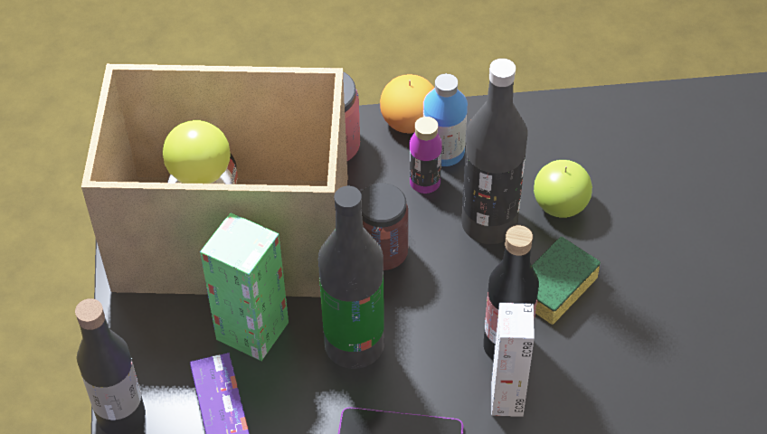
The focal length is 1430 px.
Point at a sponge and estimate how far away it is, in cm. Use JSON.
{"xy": [563, 278], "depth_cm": 183.0}
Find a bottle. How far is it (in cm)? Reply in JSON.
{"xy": [494, 161], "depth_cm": 177.1}
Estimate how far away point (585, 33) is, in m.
3.104
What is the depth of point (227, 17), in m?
3.143
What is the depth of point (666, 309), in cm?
184.3
